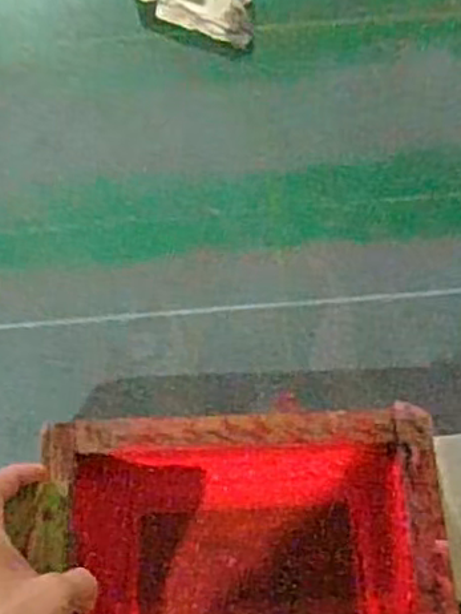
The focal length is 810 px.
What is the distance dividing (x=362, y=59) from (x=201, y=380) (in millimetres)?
324

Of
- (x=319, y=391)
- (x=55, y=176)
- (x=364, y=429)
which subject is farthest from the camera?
(x=55, y=176)

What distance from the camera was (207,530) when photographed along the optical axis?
53.3cm

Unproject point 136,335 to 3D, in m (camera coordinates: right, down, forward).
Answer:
(-0.069, 0.021, 0.595)

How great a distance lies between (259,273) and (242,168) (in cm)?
9.2

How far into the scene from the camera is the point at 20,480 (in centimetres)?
48.0

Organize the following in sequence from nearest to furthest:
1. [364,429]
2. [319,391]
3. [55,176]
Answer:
[364,429] < [319,391] < [55,176]

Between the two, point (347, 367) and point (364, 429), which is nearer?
point (364, 429)

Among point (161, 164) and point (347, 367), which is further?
point (161, 164)

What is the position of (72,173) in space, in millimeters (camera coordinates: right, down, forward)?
(-127, -106, 670)

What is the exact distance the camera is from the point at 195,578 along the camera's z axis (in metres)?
0.52

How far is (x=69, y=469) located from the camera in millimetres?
502

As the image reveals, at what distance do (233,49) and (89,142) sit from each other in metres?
0.15

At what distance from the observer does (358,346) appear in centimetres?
59.9

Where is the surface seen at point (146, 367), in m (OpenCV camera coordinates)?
(-0.060, 0.044, 0.584)

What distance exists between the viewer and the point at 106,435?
0.52 m

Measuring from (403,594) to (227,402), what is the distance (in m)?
0.18

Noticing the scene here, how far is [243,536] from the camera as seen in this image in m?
0.54

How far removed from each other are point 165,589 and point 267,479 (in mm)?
100

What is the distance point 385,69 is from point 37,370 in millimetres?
386

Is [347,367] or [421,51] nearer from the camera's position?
[347,367]

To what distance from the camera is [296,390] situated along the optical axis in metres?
0.59

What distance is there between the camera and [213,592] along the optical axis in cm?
52.3
